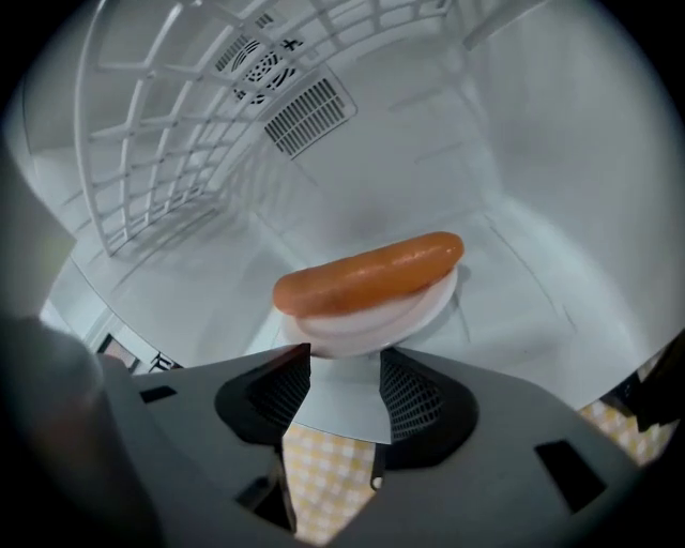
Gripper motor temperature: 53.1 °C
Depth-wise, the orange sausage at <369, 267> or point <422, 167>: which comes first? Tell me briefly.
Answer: It's the orange sausage at <369, 267>.
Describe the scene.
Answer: An orange-brown sausage-shaped item rests on a small white plate inside a pale, enclosed space with slotted vents. A white grid rack is at the upper left, and a gripper with two dark fingertips is in the foreground. A yellow and white checkered cloth shows below.
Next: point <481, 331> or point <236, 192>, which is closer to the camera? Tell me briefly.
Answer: Point <481, 331> is the nearer one.
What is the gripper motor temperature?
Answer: 53.1 °C
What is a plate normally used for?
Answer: It is used for holding or serving food.
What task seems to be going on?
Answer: Handling food on a plate
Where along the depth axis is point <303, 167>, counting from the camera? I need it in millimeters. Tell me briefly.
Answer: That's 153mm.
